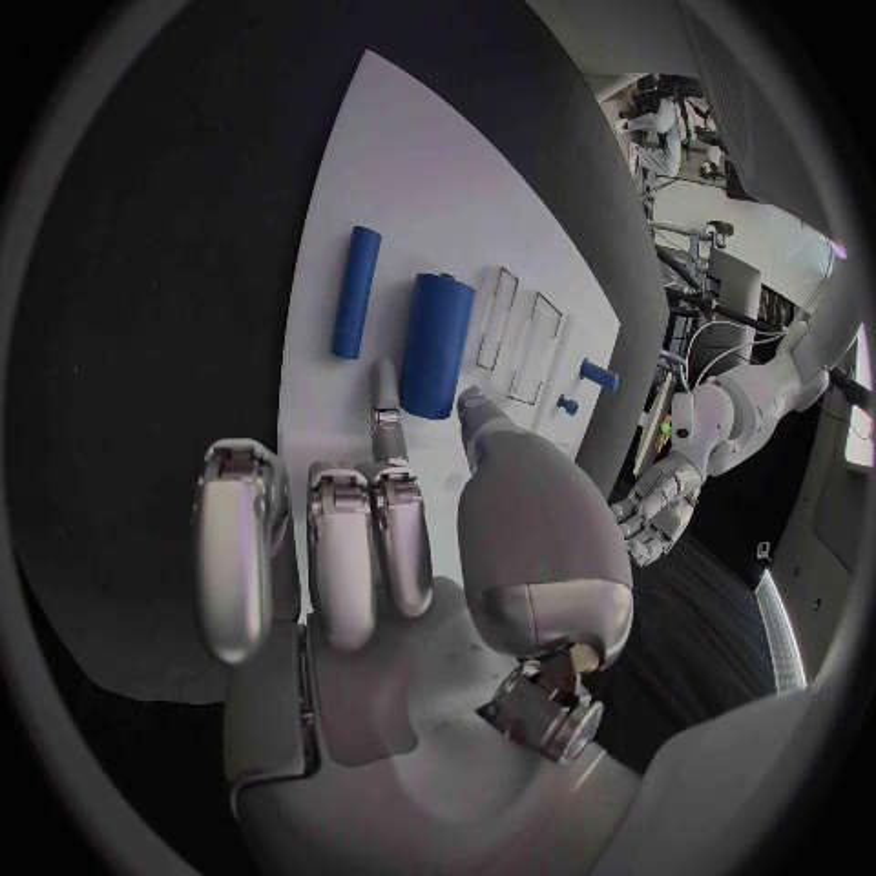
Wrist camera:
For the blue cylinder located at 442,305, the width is 3 cm.
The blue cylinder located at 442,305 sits 11 cm from the camera.
